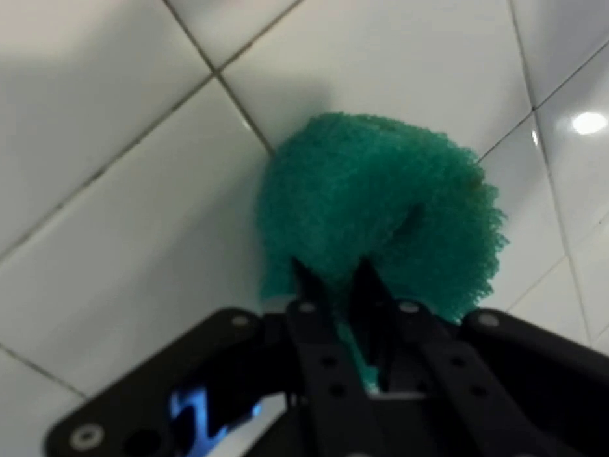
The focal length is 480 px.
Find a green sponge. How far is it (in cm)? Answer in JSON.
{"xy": [376, 194], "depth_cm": 14.7}
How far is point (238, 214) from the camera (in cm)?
17.6
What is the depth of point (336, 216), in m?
0.14
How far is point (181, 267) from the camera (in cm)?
17.6
